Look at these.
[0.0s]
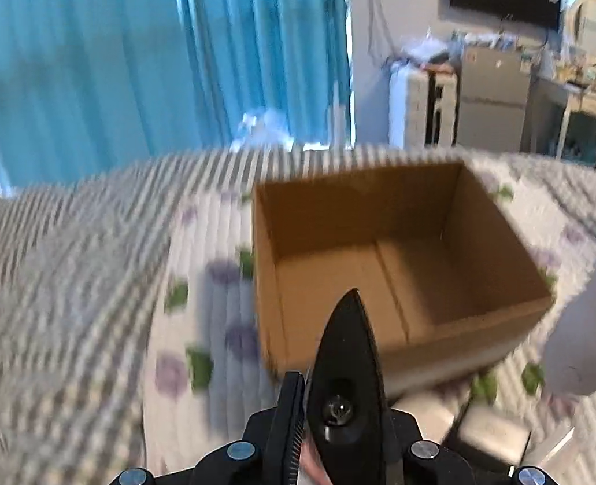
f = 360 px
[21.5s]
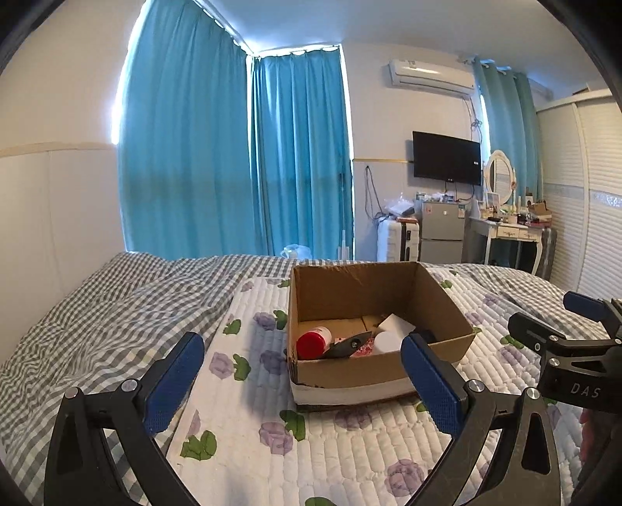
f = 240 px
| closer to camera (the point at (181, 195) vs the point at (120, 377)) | point at (120, 377) |
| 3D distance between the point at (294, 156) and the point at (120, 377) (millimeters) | 2232 |
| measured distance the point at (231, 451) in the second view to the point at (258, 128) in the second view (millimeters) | 2400 |
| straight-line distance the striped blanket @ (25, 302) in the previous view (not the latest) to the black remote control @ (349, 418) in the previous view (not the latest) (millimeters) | 403 |
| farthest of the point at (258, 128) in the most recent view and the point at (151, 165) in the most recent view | point at (258, 128) in the most recent view |
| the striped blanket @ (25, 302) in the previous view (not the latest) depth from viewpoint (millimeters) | 315 |
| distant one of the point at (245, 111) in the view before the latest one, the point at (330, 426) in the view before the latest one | point at (245, 111) in the view before the latest one |
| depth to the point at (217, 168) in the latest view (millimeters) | 1479 |
